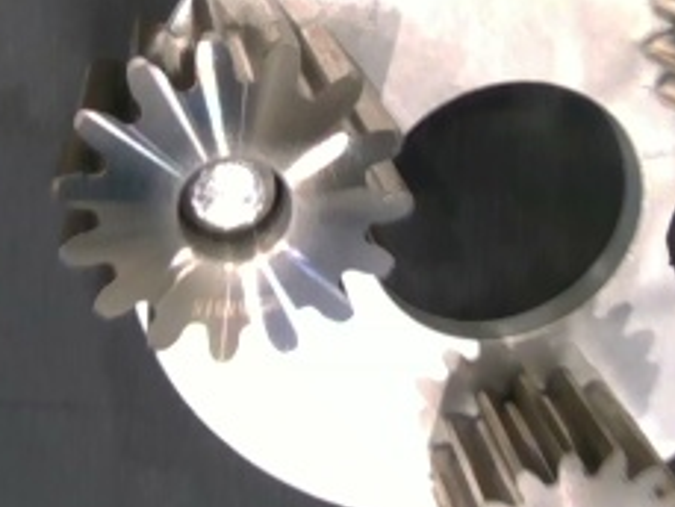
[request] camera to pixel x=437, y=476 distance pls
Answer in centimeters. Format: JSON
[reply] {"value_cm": 19.4}
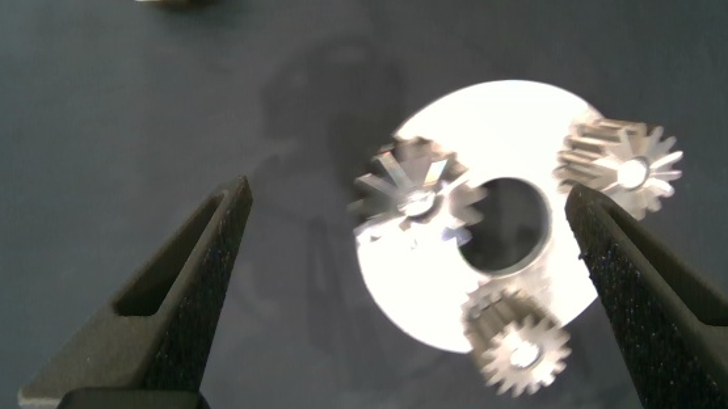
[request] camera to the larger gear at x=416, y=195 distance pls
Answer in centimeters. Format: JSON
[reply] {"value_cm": 16.5}
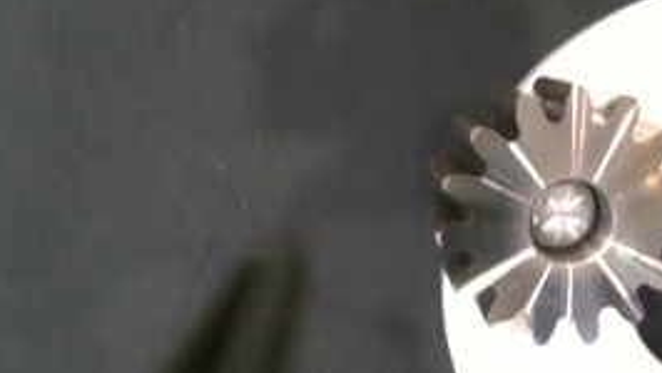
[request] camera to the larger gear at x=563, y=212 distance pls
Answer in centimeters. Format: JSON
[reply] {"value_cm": 15.2}
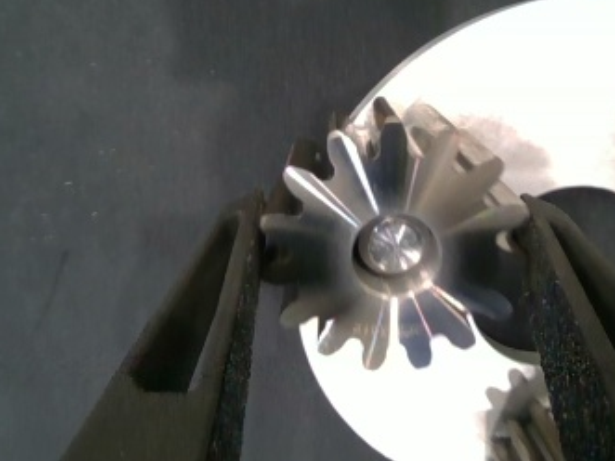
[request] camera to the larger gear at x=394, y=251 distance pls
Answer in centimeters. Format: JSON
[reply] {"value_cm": 11.2}
